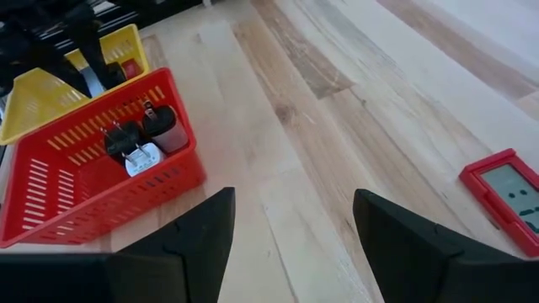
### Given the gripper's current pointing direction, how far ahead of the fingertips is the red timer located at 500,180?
That'd be 2.6 in.

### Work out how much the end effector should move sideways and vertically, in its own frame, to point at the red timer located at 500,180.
It's 5.6 in to the right and 0.9 in down.

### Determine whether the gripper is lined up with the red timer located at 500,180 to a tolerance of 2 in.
no

